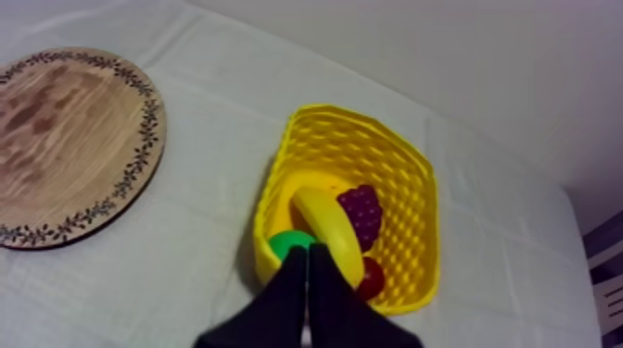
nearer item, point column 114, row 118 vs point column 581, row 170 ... point column 114, row 118
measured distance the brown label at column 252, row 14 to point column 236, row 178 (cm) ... no brown label visible
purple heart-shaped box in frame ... false
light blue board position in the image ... light blue board not found
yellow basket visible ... true
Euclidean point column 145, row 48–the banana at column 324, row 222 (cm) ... 38
